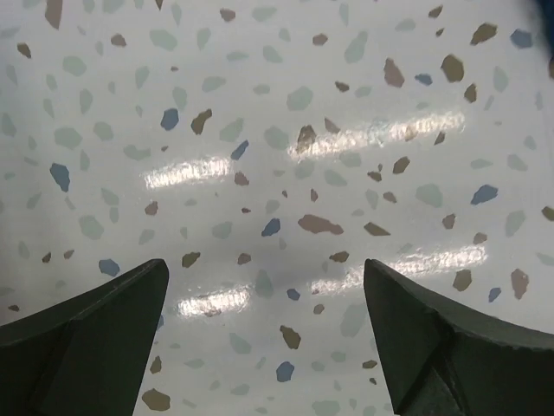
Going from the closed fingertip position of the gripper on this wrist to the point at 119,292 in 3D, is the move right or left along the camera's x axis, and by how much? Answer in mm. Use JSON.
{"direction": "left", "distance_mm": 42}

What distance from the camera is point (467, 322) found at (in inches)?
3.18

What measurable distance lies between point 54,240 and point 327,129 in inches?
8.25

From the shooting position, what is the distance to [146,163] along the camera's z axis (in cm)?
23.6

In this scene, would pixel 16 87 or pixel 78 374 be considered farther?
pixel 16 87

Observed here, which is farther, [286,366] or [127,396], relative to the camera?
[286,366]

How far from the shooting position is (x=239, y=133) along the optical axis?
9.19 inches

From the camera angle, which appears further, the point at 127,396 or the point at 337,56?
the point at 337,56

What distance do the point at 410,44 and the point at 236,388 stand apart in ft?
0.884

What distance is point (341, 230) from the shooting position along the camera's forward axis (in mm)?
234

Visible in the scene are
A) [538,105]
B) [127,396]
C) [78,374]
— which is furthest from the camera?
[538,105]

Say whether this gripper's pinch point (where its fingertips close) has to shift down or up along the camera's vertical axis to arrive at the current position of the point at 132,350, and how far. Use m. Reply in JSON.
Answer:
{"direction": "down", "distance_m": 0.023}

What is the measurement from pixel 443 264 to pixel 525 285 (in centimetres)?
5.9

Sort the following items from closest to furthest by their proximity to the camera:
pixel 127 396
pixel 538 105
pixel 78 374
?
pixel 78 374, pixel 127 396, pixel 538 105

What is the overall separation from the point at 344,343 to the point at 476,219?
12.6 cm

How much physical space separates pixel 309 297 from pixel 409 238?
0.265 ft

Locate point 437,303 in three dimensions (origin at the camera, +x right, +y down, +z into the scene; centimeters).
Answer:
(4.4, 2.6, 9.5)

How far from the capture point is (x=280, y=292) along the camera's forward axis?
0.237 meters

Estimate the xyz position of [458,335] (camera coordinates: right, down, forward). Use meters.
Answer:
(0.038, 0.027, 0.072)

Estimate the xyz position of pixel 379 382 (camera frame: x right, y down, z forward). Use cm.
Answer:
(6.9, 12.2, 23.8)

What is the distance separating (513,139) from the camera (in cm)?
22.8

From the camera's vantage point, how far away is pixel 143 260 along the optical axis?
23.9cm

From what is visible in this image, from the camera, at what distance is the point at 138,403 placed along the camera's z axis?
244mm

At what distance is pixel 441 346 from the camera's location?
78mm

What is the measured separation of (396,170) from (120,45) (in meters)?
0.210

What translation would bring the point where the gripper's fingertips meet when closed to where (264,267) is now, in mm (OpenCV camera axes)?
(-5, 15, 89)

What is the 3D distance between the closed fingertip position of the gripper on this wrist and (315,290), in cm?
9.9
